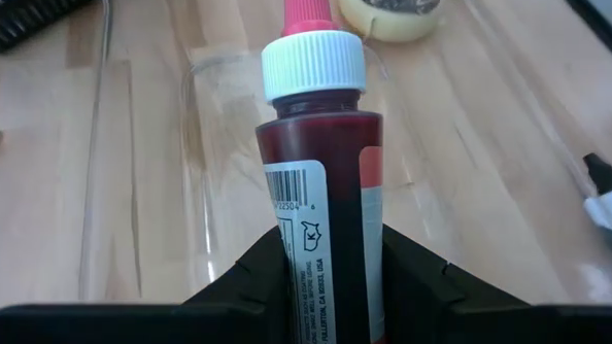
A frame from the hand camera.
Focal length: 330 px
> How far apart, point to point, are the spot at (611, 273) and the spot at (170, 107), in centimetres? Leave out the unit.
28.4
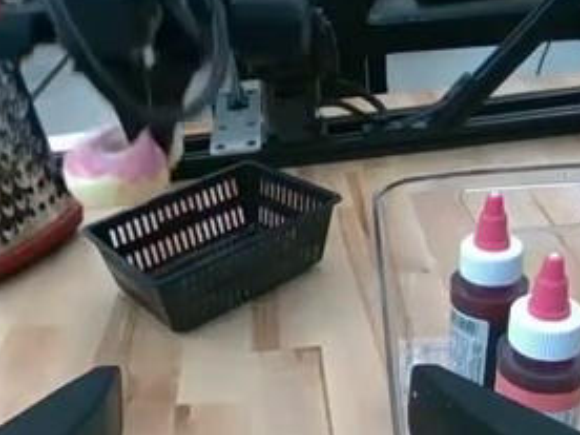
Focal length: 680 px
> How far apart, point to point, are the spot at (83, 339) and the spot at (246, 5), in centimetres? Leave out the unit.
24.1
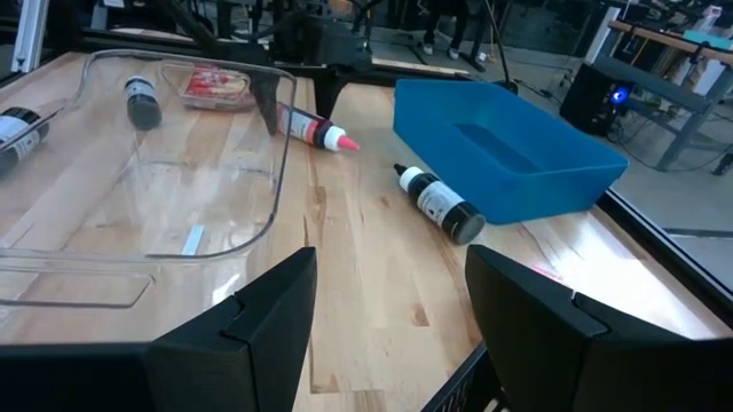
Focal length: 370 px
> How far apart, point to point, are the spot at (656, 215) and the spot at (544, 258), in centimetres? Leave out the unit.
247.7
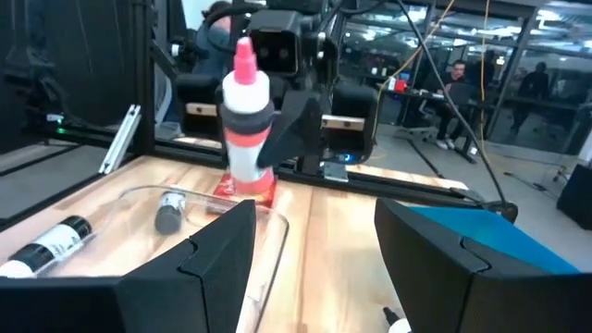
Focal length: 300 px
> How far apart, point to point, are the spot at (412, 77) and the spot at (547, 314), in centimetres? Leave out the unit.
445.2
